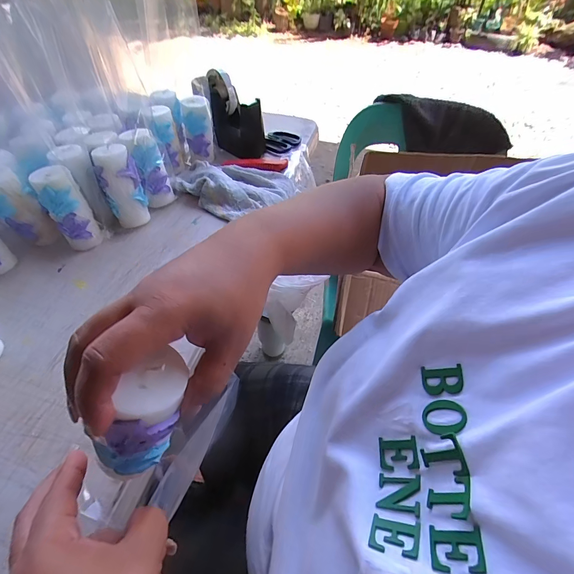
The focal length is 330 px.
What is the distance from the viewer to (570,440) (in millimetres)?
125

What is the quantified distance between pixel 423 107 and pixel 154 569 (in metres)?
0.886

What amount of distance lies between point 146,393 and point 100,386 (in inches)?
1.19

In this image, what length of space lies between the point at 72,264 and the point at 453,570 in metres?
0.521

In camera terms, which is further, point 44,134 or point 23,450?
point 44,134

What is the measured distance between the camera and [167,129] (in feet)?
1.814

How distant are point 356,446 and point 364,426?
0.013 metres

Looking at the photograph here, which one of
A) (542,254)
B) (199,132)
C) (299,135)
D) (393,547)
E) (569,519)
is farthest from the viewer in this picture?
(299,135)

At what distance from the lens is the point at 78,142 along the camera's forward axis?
46.7 centimetres

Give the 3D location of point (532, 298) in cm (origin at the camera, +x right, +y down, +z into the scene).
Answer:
(12.6, 0.6, 16.7)

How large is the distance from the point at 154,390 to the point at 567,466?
18.8 cm

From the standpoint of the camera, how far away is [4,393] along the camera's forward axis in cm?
33.8

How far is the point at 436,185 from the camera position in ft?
0.913

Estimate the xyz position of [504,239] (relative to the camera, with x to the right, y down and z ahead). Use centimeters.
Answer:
(12.9, -2.8, 19.3)

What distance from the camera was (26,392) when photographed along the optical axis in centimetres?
33.9

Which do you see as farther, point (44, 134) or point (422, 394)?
point (44, 134)

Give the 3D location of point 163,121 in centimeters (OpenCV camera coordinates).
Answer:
(-20.5, -27.5, 54.3)

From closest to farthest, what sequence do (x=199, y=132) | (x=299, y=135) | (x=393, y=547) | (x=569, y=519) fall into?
1. (x=569, y=519)
2. (x=393, y=547)
3. (x=199, y=132)
4. (x=299, y=135)

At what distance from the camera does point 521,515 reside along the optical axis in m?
0.126

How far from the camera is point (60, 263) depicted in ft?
1.533

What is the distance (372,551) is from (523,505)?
0.228 feet

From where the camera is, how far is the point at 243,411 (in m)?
0.494
